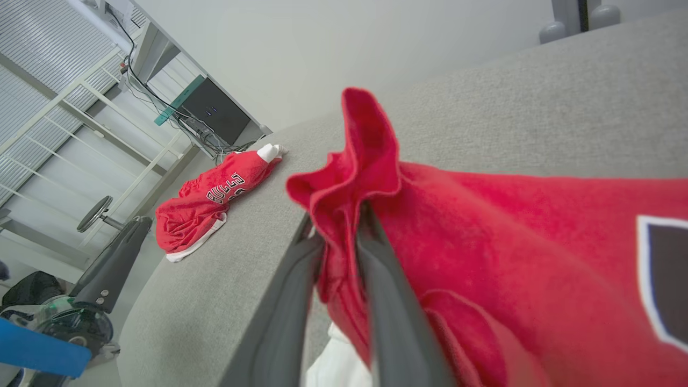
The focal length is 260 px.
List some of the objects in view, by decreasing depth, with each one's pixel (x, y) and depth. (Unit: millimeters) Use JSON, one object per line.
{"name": "black box", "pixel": [207, 103], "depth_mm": 2011}
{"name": "white cloth", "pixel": [269, 152], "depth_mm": 362}

